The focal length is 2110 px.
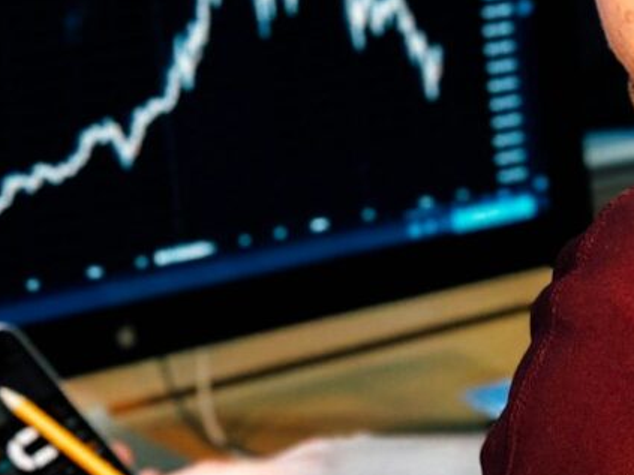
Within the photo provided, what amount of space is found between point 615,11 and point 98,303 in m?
0.38

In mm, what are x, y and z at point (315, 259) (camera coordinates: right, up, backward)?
(-1, -12, -1116)

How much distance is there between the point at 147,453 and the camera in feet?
3.99

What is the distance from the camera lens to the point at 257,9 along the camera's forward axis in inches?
42.5

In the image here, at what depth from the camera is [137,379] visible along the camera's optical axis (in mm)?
1302

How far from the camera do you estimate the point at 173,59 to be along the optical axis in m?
1.06

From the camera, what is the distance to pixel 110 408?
1.29 m

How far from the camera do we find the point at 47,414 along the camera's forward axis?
102 cm

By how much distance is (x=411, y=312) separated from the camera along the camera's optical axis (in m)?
1.38

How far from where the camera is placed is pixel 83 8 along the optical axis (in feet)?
3.39

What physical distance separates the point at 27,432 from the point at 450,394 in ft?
1.11

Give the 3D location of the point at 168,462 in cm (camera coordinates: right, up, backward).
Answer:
(-8, -13, -120)

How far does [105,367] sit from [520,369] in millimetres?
430

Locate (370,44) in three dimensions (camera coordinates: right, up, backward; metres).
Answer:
(0.03, 0.10, -1.11)

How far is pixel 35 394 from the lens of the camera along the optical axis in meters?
1.02
